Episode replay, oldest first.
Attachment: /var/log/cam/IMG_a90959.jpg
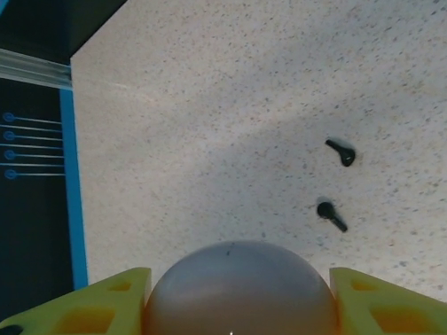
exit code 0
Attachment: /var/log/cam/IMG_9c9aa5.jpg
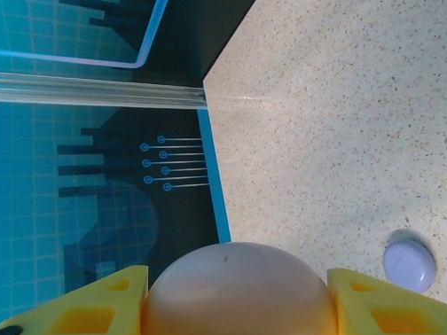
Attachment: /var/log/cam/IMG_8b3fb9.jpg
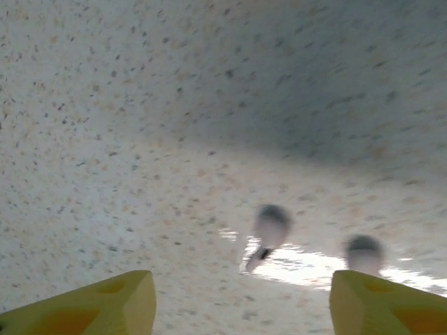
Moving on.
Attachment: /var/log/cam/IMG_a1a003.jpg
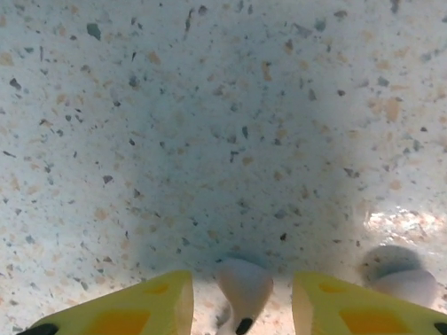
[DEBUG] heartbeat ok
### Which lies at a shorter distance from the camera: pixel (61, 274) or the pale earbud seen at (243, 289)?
The pale earbud seen at (243, 289).

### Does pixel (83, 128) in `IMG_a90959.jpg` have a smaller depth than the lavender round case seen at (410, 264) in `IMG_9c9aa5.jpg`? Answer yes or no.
No.

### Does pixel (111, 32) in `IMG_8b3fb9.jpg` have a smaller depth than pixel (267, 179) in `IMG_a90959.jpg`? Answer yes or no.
Yes.

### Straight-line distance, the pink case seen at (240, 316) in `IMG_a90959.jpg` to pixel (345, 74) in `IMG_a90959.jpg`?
0.280 m.

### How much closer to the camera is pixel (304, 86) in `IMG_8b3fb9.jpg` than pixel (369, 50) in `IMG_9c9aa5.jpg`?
0.212 m.

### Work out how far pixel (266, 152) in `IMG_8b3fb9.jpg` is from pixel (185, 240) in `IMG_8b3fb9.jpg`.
0.066 m.

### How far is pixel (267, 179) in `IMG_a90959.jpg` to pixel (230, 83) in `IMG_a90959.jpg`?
0.124 m.

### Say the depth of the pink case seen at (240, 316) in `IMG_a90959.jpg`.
0.075 m.

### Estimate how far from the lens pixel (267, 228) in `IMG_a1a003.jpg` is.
0.097 m.

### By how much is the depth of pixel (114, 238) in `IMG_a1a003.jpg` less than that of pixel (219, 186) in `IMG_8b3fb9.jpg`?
0.071 m.

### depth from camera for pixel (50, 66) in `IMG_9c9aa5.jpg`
0.673 m.

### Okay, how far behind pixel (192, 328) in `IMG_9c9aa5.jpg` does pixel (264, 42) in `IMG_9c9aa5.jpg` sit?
0.480 m.

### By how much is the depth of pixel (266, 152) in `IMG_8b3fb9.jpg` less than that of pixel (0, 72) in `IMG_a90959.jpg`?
0.493 m.

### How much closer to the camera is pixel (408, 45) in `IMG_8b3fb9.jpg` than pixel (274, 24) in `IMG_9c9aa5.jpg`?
0.388 m.

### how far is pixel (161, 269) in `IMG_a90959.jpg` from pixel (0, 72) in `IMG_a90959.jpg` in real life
0.496 m.

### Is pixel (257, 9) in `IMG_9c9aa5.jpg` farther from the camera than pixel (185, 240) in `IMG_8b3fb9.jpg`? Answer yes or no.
Yes.

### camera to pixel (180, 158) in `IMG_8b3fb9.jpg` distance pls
0.182 m.

